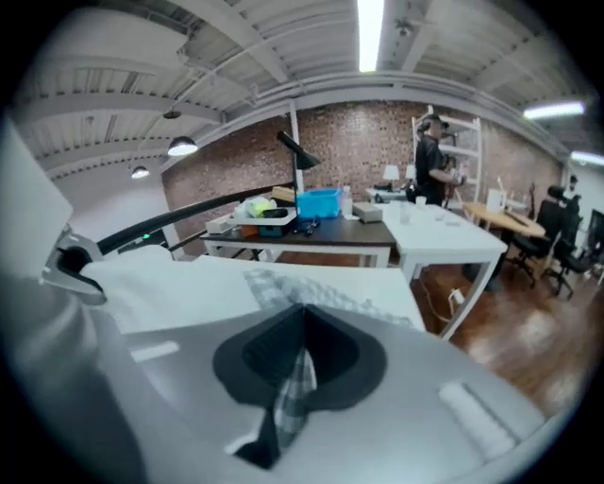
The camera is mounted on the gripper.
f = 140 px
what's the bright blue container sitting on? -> the dark-topped table
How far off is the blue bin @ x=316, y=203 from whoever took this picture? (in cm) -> 92 centimeters
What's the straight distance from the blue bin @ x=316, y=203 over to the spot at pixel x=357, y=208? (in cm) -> 26 centimeters
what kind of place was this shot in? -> It's an indoor open workspace with brick walls, desks and office chairs.
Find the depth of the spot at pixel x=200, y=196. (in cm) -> 381 centimeters
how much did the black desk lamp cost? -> Can't tell the lamp's price from a photo.
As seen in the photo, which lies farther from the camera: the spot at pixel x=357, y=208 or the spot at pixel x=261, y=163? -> the spot at pixel x=261, y=163
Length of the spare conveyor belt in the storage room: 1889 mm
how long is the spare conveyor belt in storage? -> The spare conveyor belt is 1889 mm long.
